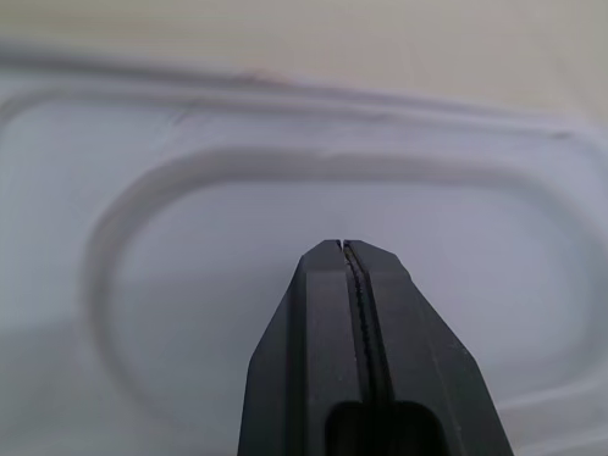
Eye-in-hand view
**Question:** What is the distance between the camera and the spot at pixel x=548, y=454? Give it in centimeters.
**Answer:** Looks like 10.1 cm.

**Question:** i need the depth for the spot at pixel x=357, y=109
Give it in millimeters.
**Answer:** About 127 mm from the camera.

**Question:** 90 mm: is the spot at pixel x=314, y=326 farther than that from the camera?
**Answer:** no

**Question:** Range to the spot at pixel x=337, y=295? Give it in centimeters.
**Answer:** 7.1 cm, roughly.

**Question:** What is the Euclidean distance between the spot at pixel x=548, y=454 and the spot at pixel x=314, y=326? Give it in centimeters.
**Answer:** I get 7.0 cm.

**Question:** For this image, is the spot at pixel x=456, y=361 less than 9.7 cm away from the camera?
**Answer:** yes

